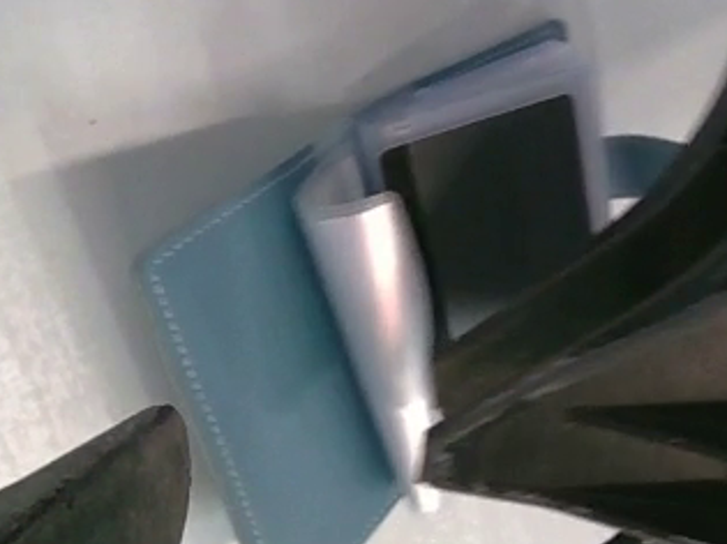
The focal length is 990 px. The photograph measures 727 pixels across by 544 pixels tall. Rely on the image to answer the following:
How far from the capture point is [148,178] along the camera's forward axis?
8.79 inches

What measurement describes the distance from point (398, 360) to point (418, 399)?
0.048 feet

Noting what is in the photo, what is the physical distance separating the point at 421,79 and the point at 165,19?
0.242 feet

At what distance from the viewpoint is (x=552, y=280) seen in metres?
0.242

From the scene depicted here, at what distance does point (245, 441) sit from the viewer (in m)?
0.243

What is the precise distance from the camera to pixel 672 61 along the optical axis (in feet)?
1.083

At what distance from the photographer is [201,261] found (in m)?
0.231

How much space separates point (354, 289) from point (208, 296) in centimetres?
3.5

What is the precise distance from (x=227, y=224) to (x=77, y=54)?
0.049 metres

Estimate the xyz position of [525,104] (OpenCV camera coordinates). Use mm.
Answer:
(41, -42, 249)

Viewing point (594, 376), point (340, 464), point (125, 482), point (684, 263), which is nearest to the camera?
point (125, 482)

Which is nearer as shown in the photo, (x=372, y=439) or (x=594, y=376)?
(x=594, y=376)

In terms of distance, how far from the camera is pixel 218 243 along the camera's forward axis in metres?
0.233

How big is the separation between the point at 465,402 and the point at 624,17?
5.53 inches

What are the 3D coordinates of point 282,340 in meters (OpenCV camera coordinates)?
(-0.019, 0.017, 0.247)

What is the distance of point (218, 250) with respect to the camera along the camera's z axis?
0.234 meters

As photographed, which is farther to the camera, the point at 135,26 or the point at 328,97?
the point at 328,97

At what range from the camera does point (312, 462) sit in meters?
0.259

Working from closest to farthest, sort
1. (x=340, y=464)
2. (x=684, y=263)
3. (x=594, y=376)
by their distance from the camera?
(x=594, y=376) → (x=684, y=263) → (x=340, y=464)

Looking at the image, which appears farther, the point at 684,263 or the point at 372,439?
the point at 372,439

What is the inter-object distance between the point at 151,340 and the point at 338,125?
70 millimetres

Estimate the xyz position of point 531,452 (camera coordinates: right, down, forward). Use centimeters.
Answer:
(3.7, 3.9, 21.2)

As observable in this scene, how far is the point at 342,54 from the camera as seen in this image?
248mm
